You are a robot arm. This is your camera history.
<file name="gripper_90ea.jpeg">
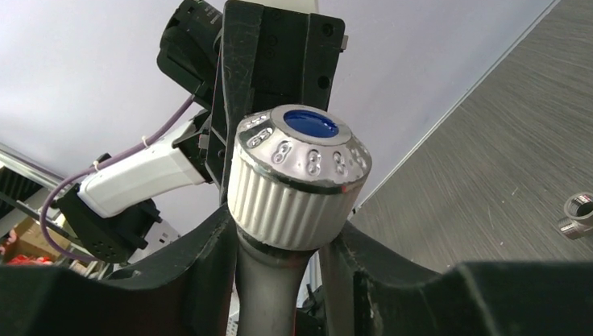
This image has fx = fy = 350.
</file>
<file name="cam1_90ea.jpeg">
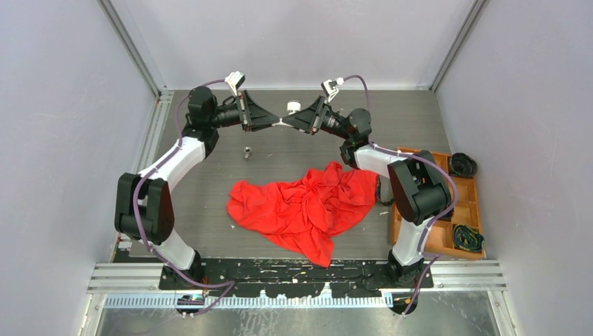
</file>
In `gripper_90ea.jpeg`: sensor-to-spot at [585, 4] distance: 484 millimetres.
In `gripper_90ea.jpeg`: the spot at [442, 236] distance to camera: 482 millimetres.
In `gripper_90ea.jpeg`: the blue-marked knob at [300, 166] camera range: 88 millimetres.
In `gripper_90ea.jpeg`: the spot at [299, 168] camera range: 88 millimetres.
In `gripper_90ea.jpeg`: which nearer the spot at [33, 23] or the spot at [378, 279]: The spot at [378, 279].
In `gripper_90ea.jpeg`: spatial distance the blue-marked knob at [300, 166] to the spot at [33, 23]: 824 millimetres.
